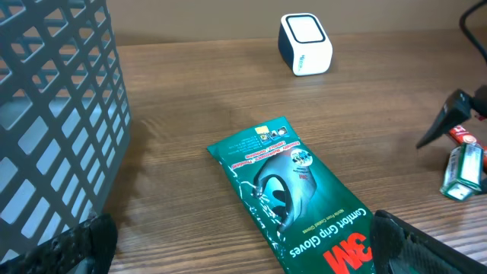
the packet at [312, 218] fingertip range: 218 millimetres
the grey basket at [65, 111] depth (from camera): 193 millimetres
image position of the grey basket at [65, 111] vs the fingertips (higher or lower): higher
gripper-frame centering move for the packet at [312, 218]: right 80 millimetres, down 139 millimetres
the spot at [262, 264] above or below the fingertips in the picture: below
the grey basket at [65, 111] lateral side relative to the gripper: left
